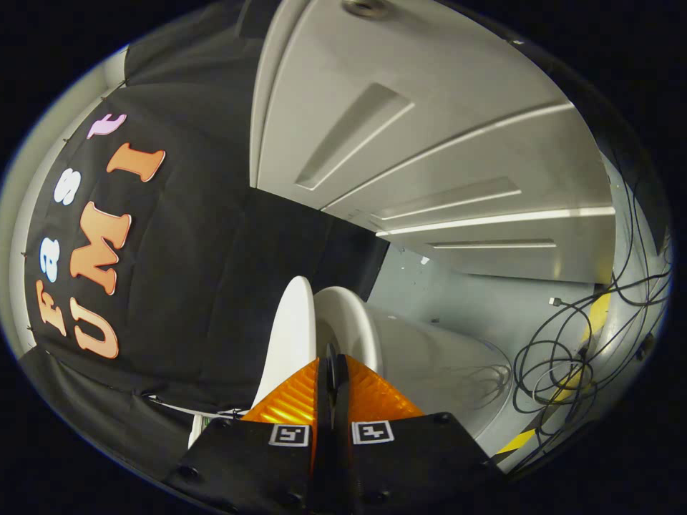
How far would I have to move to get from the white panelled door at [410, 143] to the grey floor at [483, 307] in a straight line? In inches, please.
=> Around 21.4in, point to point.
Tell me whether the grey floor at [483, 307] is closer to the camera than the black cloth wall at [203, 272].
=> Yes
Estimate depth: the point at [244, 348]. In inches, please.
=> Around 39.2in.
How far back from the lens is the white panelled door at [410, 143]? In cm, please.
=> It's roughly 14.4cm from the lens.
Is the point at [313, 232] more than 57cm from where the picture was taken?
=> Yes
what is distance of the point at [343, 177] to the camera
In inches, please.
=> 9.3in.
